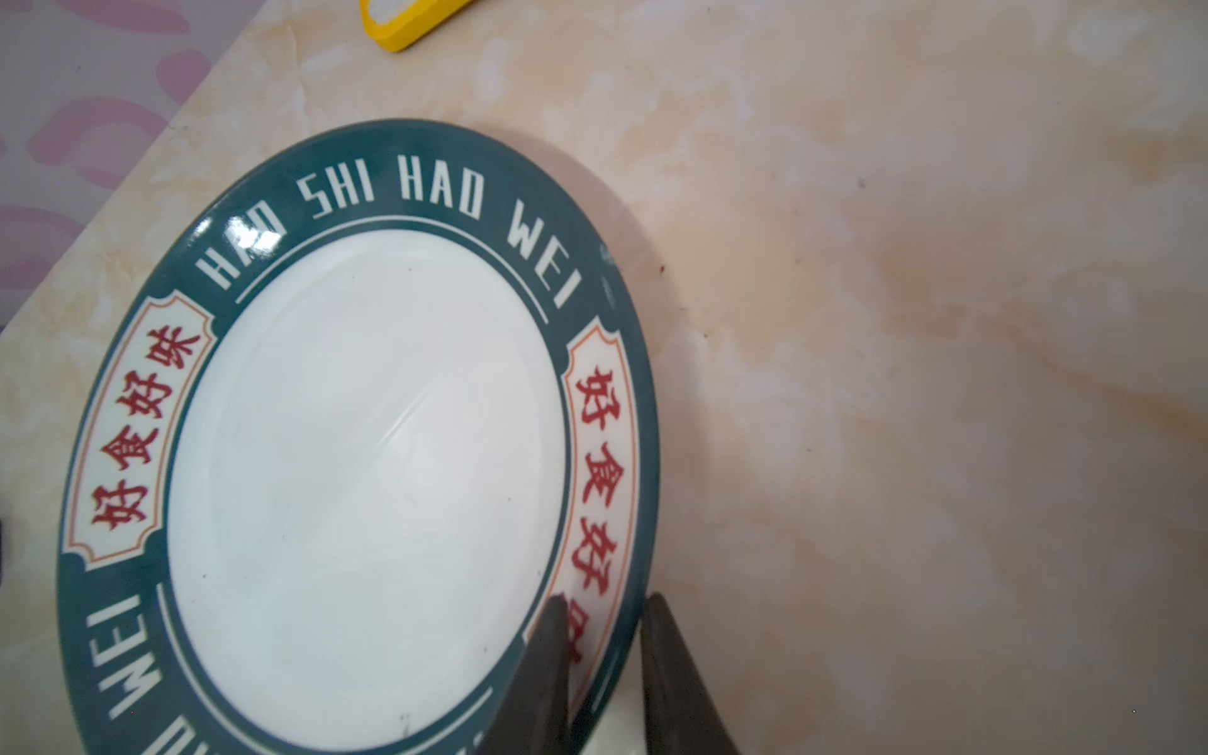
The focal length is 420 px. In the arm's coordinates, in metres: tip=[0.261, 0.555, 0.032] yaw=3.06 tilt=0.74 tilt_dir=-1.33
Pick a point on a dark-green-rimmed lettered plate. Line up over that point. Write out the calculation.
Dark-green-rimmed lettered plate: pixel (365, 470)
Spot straight below the gripper: (596, 620)
Error right in the picture ≈ -0.077 m
Error up in the picture ≈ 0.033 m
Picture right, in the arm's axes = (cos(yaw), sin(yaw)) = (cos(3.06), sin(3.06)) = (-0.997, 0.082)
Picture up, in the arm's axes = (-sin(yaw), cos(yaw)) = (-0.082, -0.997)
Move = error right * picture right + error up * picture up = -0.077 * (-0.997, 0.082) + 0.033 * (-0.082, -0.997) = (0.074, -0.039) m
New position = tip + move = (0.261, 0.555) + (0.074, -0.039) = (0.335, 0.516) m
Distance to move = sqrt(0.074^2 + (-0.039)^2) = 0.084 m
Already lined up (within 0.02 m)? 0.084 >= 0.02, so no
